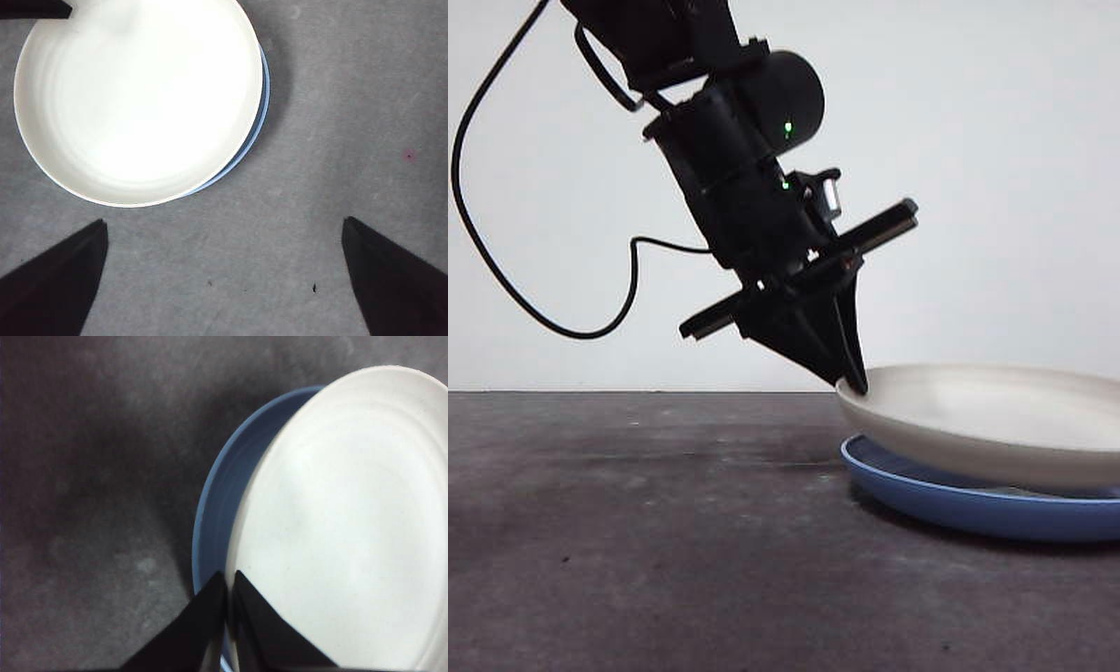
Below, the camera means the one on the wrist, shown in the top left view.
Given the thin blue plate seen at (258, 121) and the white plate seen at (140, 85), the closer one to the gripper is the thin blue plate.
